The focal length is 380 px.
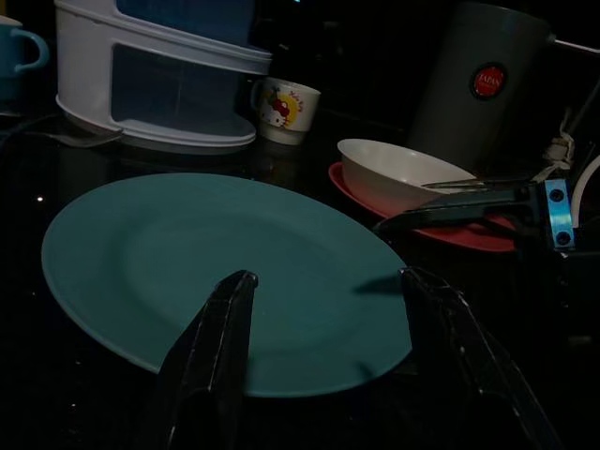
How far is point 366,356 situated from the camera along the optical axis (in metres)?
0.171

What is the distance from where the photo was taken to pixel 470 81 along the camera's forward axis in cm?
49.8

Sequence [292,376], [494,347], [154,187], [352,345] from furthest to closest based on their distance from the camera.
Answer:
[154,187] > [352,345] > [292,376] > [494,347]

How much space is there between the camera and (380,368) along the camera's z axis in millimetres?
162

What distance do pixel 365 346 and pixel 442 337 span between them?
0.107 m

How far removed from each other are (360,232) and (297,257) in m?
0.060

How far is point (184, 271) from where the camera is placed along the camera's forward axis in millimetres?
216

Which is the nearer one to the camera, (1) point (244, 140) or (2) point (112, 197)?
(2) point (112, 197)

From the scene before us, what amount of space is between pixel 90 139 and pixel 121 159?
0.047 m

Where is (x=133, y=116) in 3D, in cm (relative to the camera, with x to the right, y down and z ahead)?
(-17.3, -11.0, 39.7)

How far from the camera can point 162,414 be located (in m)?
0.063

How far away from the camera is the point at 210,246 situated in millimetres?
248

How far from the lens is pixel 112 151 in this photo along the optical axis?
361mm

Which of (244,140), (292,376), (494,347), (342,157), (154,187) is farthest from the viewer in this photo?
(244,140)

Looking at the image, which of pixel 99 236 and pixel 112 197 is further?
pixel 112 197

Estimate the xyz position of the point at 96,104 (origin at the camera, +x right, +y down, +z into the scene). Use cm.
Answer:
(-19.9, -11.5, 37.3)

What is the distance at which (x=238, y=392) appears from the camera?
82 mm

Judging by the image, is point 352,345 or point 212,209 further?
point 212,209

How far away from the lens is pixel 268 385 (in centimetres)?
14.2

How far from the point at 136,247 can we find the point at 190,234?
3.9 cm

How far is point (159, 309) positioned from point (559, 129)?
728 millimetres

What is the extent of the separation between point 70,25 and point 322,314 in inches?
13.98

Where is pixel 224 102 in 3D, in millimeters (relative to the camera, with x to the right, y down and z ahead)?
(-94, -149, 476)
